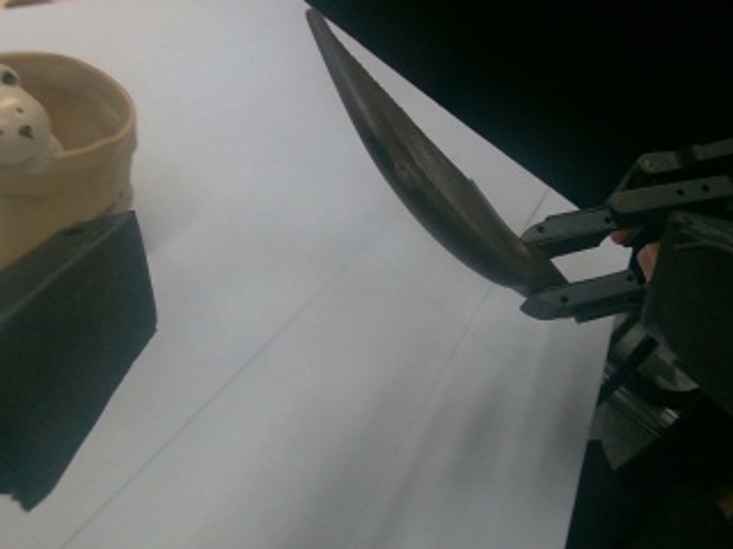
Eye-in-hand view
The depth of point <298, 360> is 0.277 m.
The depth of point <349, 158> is 0.406 m.
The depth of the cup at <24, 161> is 0.183 m.
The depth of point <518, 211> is 0.467 m.
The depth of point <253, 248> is 0.310 m.
